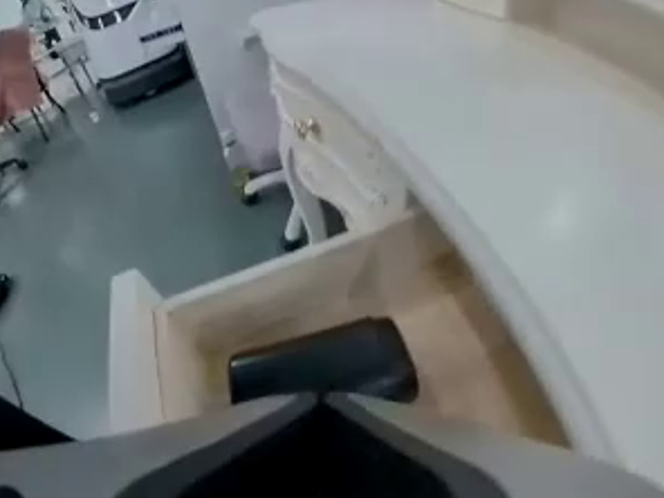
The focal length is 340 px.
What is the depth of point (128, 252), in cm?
127.1
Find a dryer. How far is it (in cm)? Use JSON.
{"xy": [317, 360], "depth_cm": 22.4}
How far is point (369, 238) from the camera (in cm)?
26.7
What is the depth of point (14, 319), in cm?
113.2
